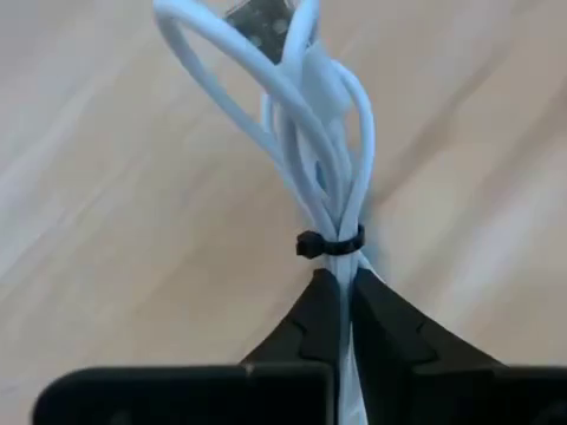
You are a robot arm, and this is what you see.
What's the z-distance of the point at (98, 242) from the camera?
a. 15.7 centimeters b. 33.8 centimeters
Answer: a
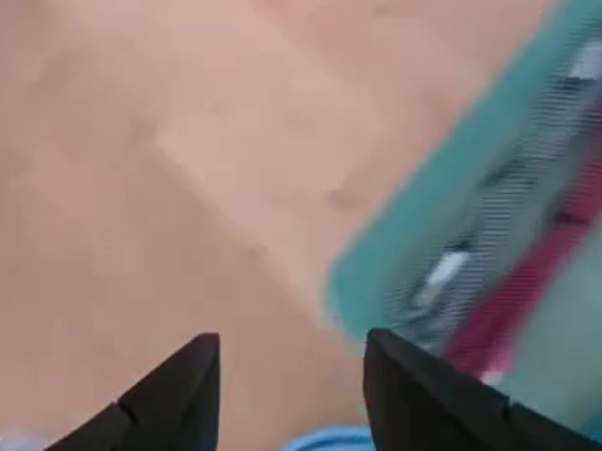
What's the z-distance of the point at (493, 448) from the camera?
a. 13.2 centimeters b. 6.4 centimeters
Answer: b
